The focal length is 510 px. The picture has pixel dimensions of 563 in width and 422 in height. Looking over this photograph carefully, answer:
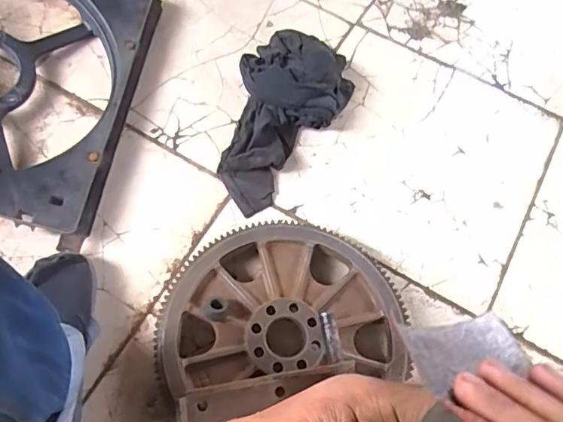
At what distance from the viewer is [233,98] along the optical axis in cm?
85.7

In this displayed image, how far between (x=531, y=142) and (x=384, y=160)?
248mm

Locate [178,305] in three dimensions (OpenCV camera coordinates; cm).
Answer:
(-12.9, 11.8, 64.3)

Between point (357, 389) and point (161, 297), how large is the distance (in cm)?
51.7

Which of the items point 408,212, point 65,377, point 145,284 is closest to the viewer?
point 65,377

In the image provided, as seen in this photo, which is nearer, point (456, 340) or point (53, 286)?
point (456, 340)

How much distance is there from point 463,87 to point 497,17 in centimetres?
18.3

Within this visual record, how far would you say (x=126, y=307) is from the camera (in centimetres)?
69.7

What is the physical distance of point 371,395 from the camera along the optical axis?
217mm

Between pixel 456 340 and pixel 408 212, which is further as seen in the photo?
pixel 408 212

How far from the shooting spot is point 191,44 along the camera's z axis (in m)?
0.895

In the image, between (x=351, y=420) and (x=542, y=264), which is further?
(x=542, y=264)

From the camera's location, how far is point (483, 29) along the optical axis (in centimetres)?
95.0

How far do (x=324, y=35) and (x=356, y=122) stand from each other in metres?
0.189

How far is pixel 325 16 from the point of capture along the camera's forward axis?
948 mm

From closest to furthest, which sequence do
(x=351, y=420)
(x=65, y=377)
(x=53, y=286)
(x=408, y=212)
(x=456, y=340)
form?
(x=351, y=420) < (x=456, y=340) < (x=65, y=377) < (x=53, y=286) < (x=408, y=212)

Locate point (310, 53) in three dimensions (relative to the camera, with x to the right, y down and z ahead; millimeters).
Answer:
(49, -261, 848)

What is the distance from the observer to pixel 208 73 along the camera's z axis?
2.886ft

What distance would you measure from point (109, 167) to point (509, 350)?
2.165ft

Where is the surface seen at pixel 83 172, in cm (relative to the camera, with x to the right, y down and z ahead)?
(-28.0, -5.5, 72.4)

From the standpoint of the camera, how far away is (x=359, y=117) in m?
0.853

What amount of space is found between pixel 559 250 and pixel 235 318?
0.489 metres

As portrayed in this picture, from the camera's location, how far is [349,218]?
30.53 inches
